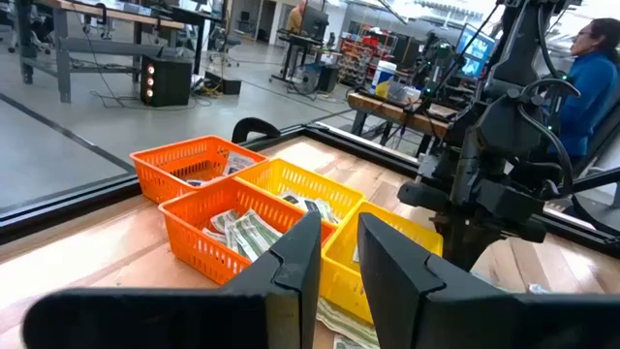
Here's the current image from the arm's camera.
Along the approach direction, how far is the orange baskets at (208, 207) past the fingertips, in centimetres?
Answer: About 23.9 cm along the axis.
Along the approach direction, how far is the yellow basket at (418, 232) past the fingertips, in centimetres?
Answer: About 26.1 cm along the axis.
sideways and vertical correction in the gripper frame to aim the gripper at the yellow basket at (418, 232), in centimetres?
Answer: Aligning the claw with the yellow basket at (418, 232) in the tool frame takes 12.7 cm right and 15.1 cm down.
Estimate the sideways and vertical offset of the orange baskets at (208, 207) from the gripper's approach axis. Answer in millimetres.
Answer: The gripper should go 134 mm left and 106 mm down.
